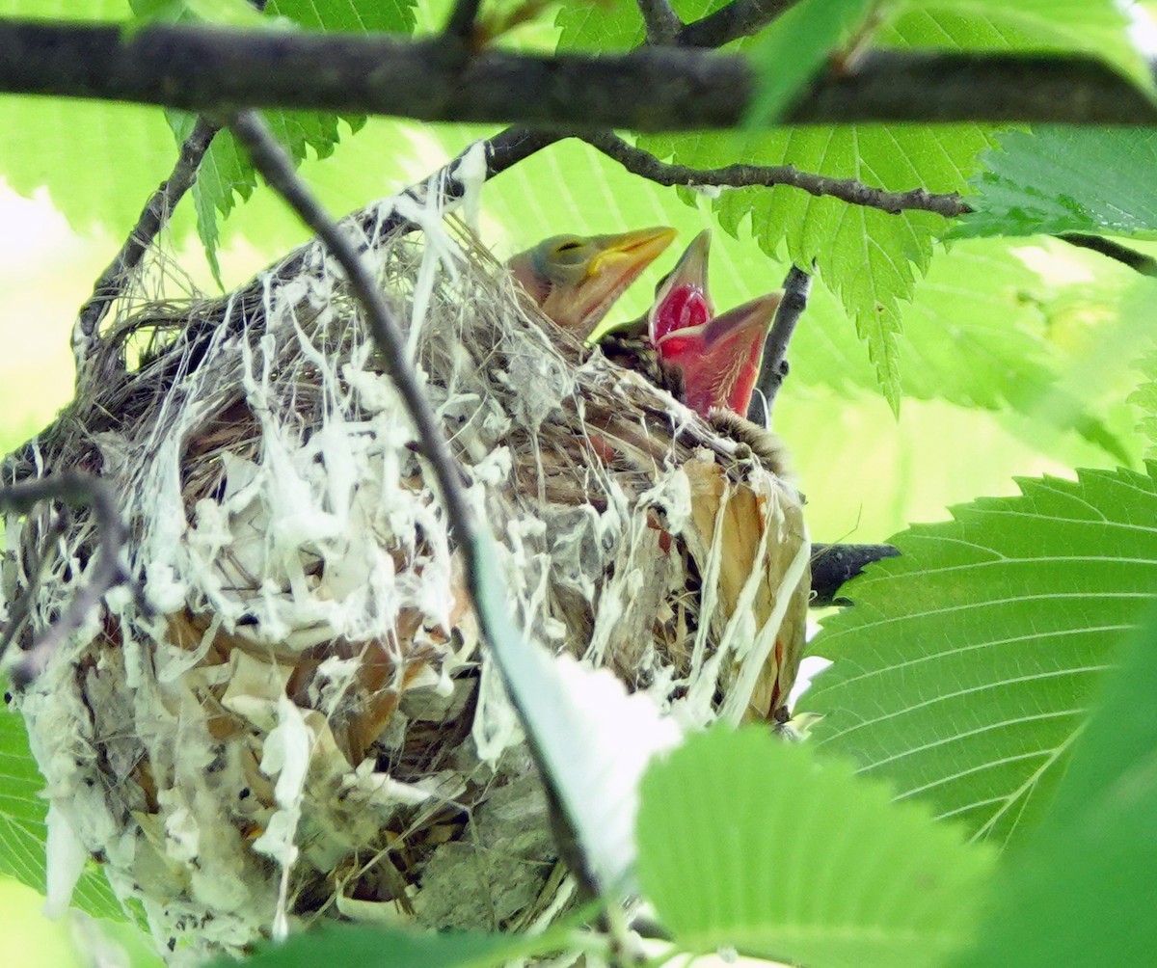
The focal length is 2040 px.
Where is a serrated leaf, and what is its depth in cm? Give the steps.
Pixel: (838, 226)
Opposite edges: (643, 139), (928, 260)
Size in the image = sqrt((928 - 643)^2 + (260 - 139)^2) = 310 px
Actual size: about 3.1 cm
Distance from the camera = focal length * actual size / size in the image = 2040 * 3.1 / 310 = 20.4 cm
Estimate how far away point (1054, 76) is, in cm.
11.4
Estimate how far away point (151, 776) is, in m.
0.165
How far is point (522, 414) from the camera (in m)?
0.177
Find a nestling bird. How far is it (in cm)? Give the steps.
Pixel: (701, 349)
Opposite edges: (661, 280), (777, 472)
Size in the image = sqrt((777 - 661)^2 + (472 - 280)^2) = 224 px
Actual size: about 2.4 cm
Distance from the camera = focal length * actual size / size in the image = 2040 * 2.4 / 224 = 21.9 cm
